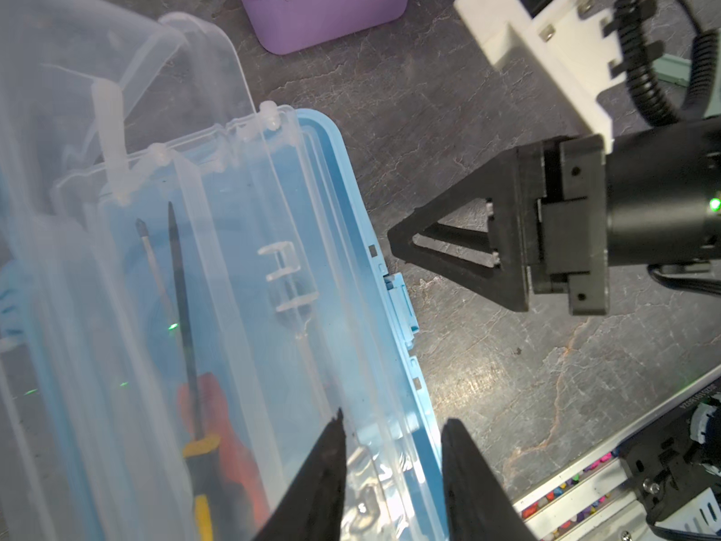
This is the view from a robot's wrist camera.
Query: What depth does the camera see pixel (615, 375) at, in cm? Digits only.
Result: 26.9
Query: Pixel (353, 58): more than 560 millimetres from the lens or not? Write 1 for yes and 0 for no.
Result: 0
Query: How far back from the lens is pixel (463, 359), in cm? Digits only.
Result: 26.5
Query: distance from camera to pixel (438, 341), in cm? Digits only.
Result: 26.5
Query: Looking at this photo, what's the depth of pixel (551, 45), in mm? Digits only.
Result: 122
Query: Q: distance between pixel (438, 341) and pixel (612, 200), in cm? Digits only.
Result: 18.2
